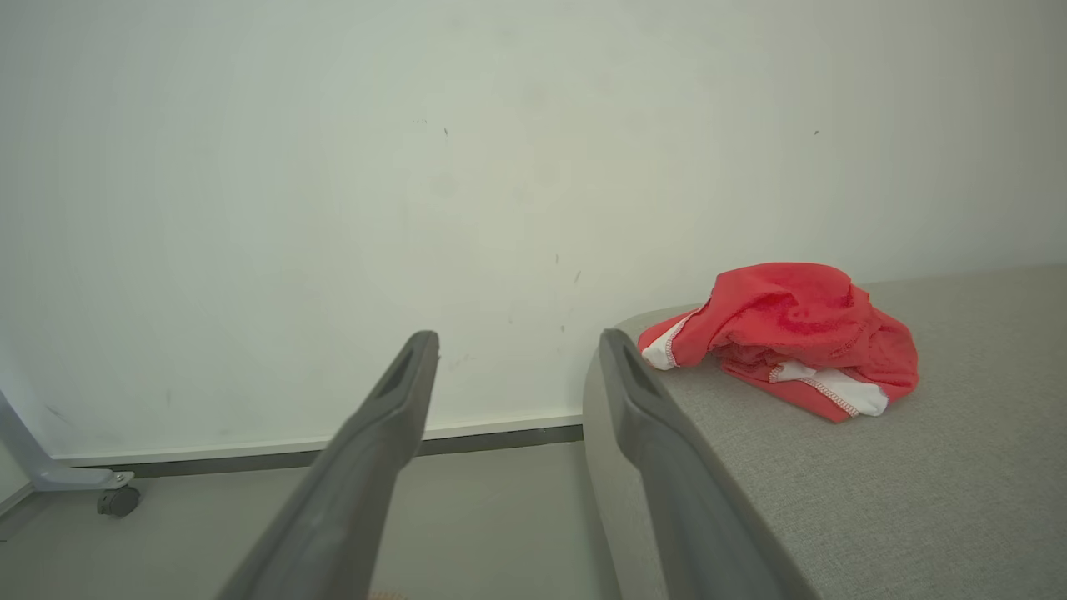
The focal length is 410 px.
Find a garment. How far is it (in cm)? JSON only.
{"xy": [790, 326], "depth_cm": 32.6}
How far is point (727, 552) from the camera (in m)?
0.06
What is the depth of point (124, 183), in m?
0.60
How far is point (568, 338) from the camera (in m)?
0.72
